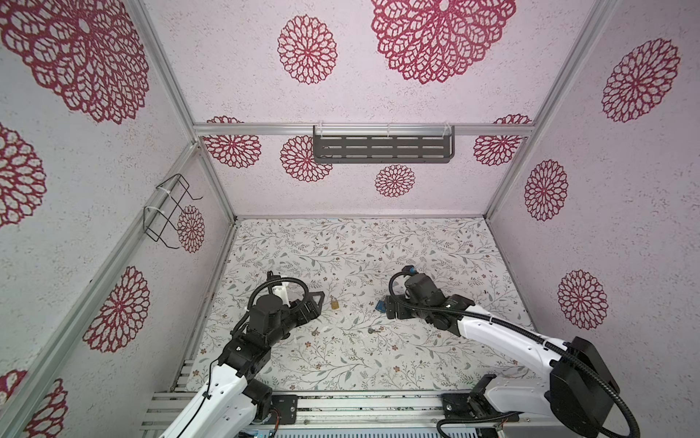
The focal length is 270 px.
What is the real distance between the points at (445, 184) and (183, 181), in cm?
98.6
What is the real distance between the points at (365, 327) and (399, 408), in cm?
24.8
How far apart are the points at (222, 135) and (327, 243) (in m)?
0.556
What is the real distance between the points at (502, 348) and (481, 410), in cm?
25.1
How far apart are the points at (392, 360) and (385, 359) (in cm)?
2.0
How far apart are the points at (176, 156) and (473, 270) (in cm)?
113.6
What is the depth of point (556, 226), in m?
0.892
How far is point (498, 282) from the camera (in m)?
1.023
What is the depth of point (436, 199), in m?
1.221
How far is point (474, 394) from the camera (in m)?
0.670
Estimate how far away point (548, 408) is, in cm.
48.6
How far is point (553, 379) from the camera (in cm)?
42.1
